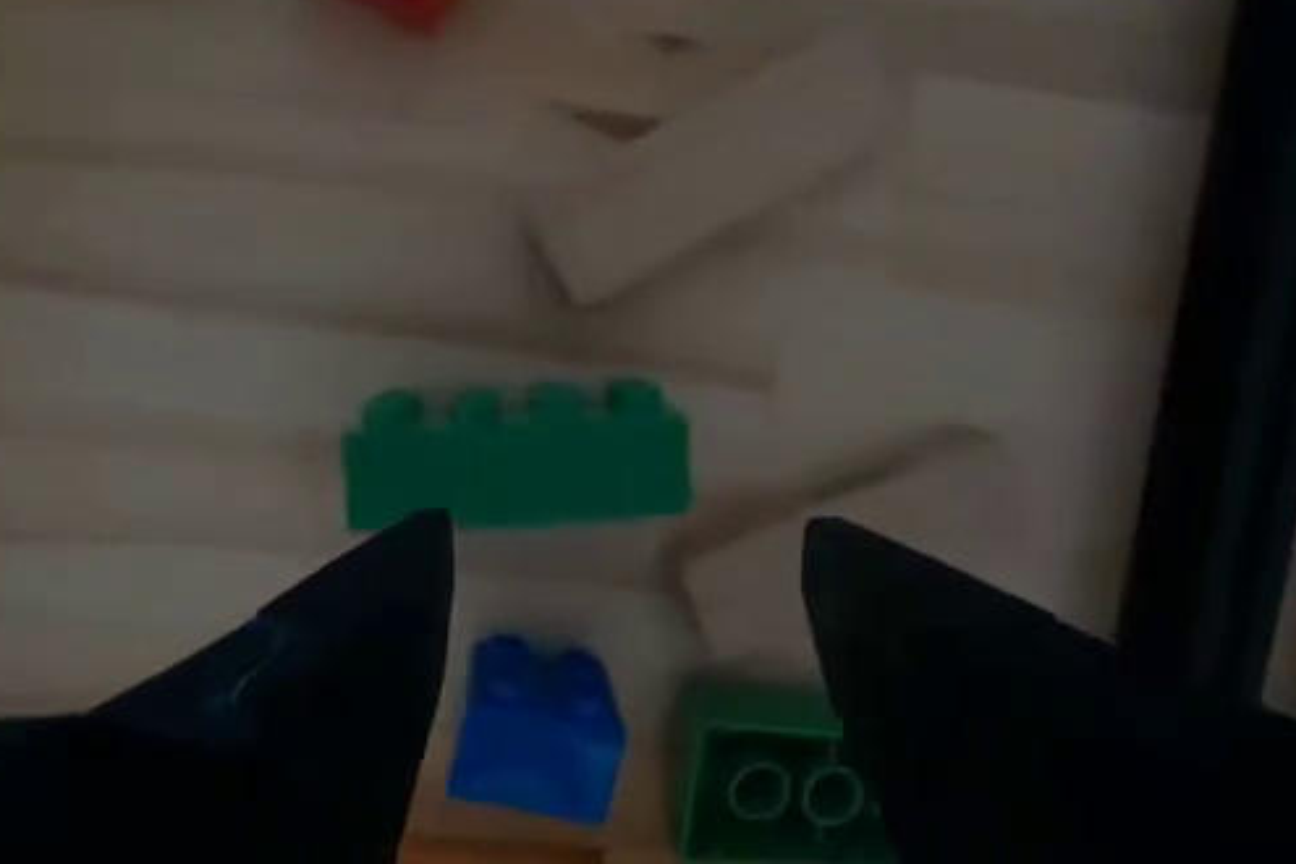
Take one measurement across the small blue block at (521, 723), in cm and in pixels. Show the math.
Real size ≈ 3.2 cm
Opposite edges: (463, 713), (623, 743)
Size in pixels = √((623 - 463)² + (743 - 713)²) = 163 px
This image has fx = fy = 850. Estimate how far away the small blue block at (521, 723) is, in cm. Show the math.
Depth = focal length · real size / size in pixels = 850 · 3.2 / 163 = 16.7 cm
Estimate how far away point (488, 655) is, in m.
0.185
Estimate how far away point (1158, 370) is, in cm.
19.7
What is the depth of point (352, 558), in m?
0.089
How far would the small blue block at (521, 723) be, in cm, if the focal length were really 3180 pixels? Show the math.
Depth = focal length · real size / size in pixels = 3180 · 3.2 / 163 = 62.4 cm
